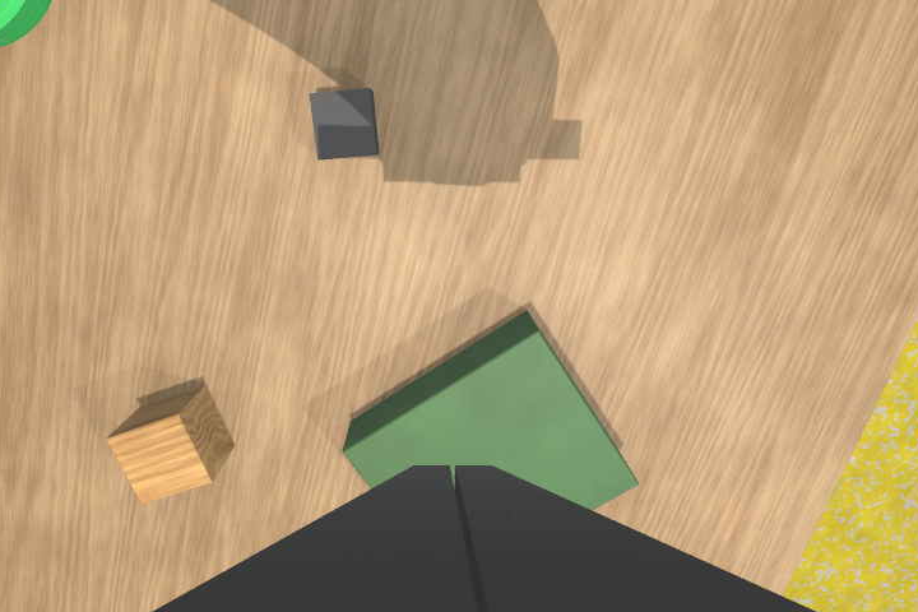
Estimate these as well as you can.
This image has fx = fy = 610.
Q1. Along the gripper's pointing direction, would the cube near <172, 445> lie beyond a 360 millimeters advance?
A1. no

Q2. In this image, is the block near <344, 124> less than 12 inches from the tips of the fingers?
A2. yes

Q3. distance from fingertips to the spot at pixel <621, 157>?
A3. 24.7 centimeters

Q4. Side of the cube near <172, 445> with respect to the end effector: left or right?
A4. left

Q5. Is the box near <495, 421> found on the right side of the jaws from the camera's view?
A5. yes

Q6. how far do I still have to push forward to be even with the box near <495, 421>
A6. 18.8 centimeters

